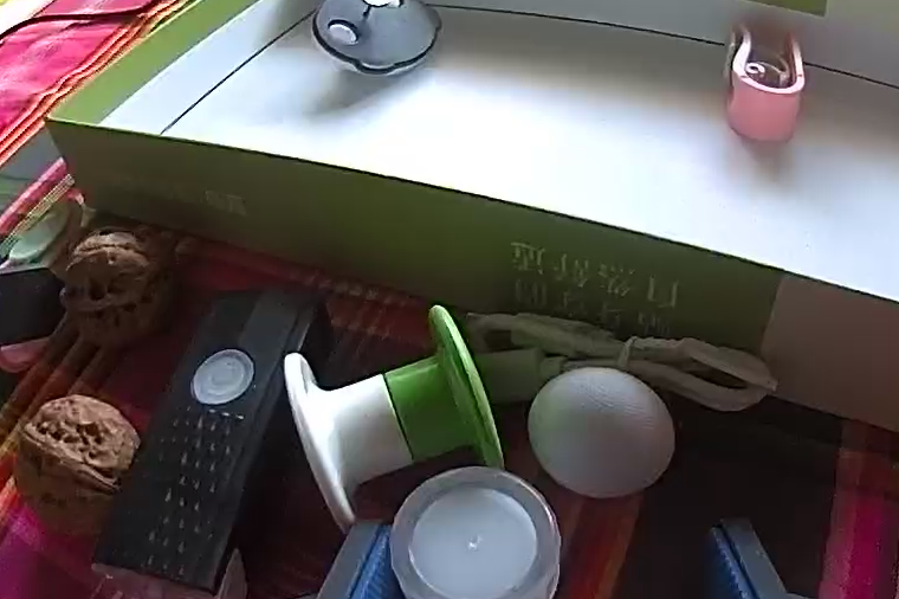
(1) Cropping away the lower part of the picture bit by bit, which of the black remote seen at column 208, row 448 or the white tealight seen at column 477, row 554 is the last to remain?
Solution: the black remote
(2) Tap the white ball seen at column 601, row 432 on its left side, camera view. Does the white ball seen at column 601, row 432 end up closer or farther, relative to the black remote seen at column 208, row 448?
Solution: farther
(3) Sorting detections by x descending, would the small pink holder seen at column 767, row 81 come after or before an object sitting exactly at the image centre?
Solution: before
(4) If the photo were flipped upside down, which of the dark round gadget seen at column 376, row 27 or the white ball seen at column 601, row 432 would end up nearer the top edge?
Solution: the white ball
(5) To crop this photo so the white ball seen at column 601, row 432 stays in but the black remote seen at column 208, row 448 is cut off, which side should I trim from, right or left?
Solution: left
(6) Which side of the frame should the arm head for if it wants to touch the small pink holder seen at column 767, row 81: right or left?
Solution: right
